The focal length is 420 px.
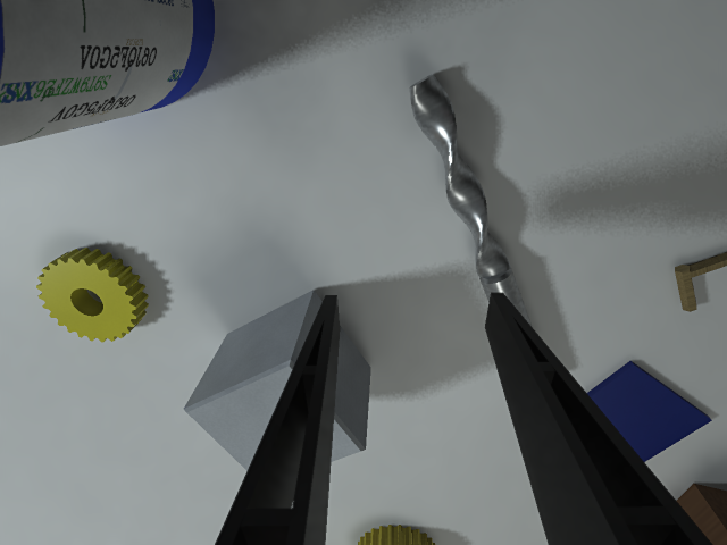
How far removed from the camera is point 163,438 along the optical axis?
205mm

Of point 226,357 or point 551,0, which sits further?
point 226,357

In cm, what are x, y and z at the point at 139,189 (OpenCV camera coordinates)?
(-7.8, -2.9, 14.5)

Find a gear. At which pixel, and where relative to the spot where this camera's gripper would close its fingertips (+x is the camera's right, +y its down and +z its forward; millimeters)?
(82, 305), offset (-122, 3, 54)

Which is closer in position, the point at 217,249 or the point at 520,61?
the point at 520,61

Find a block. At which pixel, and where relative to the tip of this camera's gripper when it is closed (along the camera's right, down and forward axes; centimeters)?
(261, 378), offset (-4.3, 2.2, 1.7)

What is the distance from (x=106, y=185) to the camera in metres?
0.145

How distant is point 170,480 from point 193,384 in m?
0.073

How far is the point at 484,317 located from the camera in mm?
161

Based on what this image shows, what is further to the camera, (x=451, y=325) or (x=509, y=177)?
(x=451, y=325)

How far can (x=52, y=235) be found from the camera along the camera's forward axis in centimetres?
15.6

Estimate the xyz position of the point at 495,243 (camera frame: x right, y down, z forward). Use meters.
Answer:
(0.045, -0.010, 0.142)

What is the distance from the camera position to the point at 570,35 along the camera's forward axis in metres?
0.116

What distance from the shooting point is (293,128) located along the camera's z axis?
0.435ft

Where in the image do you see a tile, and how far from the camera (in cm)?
[645, 410], 17.5 cm

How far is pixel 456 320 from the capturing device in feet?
0.534

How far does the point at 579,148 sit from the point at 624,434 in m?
0.129

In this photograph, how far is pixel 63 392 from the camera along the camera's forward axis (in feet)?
0.636

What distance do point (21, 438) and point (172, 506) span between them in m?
0.084

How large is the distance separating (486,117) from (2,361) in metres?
0.226
